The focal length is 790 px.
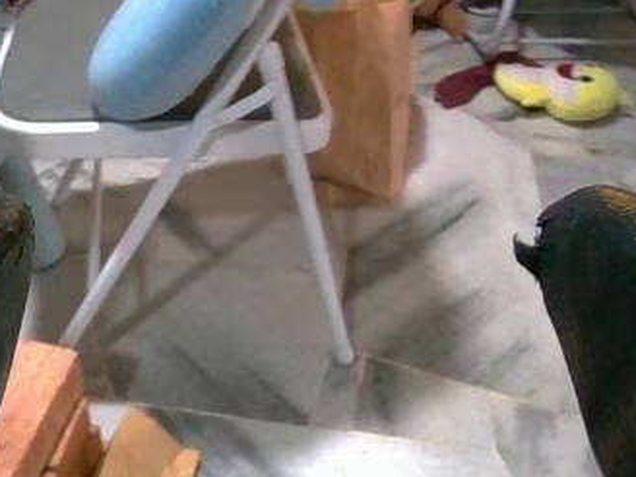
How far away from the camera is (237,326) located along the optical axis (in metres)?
1.131

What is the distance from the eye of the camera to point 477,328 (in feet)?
3.800

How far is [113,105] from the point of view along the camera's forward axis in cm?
74.6

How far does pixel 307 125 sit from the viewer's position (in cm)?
85.0

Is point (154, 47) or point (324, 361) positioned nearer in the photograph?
point (154, 47)

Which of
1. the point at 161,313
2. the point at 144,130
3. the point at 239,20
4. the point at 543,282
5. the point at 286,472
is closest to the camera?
the point at 543,282

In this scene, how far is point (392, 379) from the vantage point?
107.8 cm

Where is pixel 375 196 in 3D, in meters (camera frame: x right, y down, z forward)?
(0.093, -0.072, 1.348)

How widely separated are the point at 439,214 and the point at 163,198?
619mm

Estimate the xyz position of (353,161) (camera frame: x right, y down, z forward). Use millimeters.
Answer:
(57, -127, 1306)

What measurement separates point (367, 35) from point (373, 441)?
57.4 centimetres

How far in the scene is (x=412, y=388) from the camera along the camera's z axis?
1.070 metres

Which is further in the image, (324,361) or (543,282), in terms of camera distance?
(324,361)

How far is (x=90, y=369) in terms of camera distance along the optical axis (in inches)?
41.77

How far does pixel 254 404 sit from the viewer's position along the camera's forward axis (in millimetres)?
1034

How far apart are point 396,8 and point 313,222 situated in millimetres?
443

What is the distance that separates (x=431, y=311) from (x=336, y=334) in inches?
7.59

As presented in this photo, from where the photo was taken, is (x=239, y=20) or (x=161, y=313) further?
(x=161, y=313)

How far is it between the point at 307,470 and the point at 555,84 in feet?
3.099

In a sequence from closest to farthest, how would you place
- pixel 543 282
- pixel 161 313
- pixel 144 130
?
pixel 543 282
pixel 144 130
pixel 161 313

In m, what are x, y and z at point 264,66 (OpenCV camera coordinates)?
(-0.052, -0.168, 0.760)

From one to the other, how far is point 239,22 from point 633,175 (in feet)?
3.296

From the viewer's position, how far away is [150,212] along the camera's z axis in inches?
33.53
